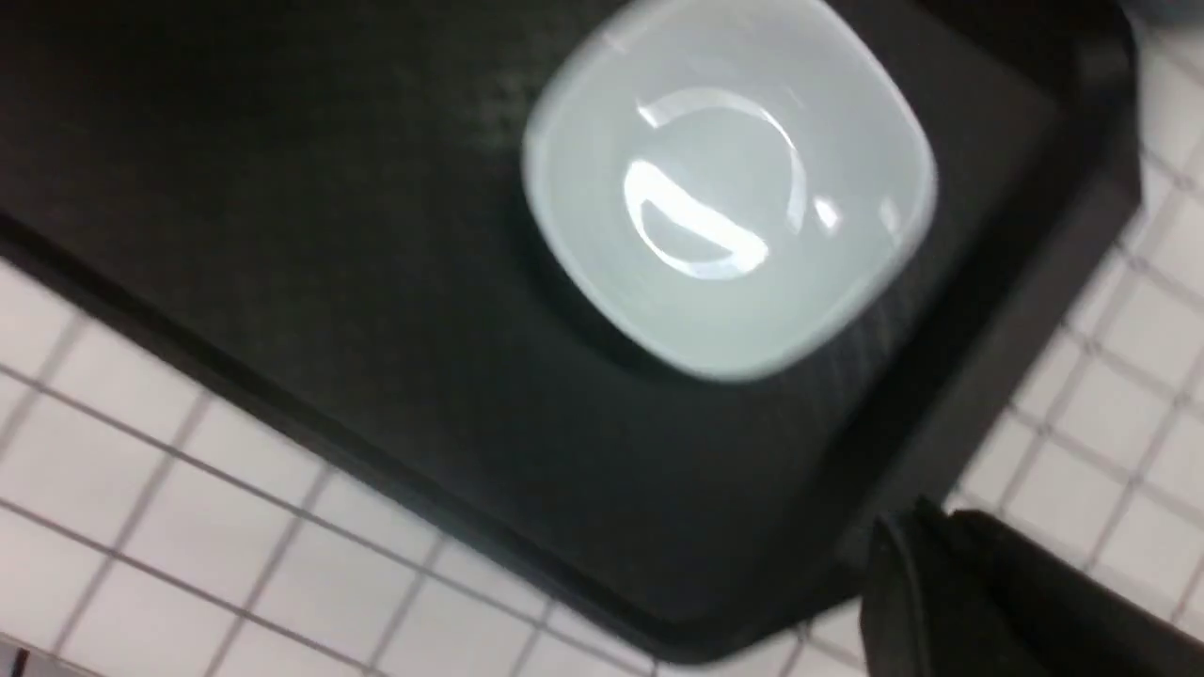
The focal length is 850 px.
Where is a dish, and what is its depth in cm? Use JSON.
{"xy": [730, 187], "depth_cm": 32.1}
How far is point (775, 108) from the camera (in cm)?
31.6
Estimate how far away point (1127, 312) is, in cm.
36.1
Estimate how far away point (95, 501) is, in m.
0.296
